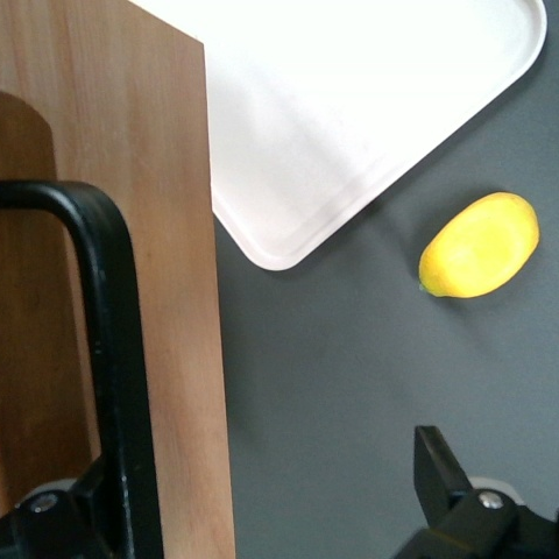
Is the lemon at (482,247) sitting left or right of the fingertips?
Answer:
right
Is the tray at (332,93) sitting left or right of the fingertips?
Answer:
right
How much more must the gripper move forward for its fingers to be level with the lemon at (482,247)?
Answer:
Something like 13.5 centimetres.
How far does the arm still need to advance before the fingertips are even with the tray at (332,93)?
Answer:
20.3 centimetres more.
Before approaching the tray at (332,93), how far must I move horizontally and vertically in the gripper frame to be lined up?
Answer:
You'd move 2.8 centimetres right and 16.8 centimetres up.
